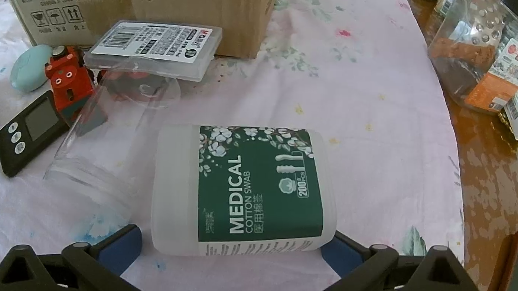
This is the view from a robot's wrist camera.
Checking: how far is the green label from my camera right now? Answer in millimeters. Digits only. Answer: 116
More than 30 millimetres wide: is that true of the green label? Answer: yes
